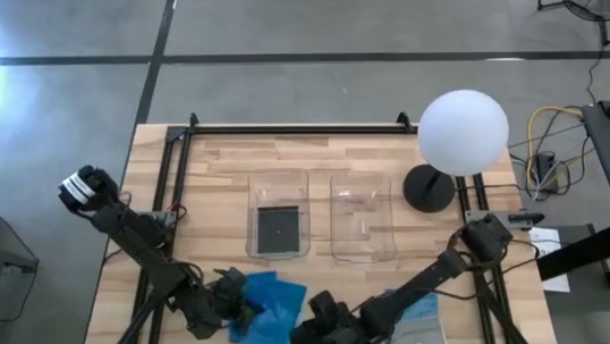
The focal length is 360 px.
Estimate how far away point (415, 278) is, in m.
0.676
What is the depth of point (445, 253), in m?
0.655
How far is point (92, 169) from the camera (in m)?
0.701
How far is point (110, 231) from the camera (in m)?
0.661
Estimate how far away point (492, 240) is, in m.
0.669
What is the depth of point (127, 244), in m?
0.681
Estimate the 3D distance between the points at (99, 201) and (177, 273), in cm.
20.8
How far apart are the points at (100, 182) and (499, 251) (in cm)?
76.0
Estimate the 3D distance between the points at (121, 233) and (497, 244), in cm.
69.7
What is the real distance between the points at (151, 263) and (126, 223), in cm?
9.8
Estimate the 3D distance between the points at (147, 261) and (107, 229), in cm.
10.0
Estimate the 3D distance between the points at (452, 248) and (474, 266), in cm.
4.7
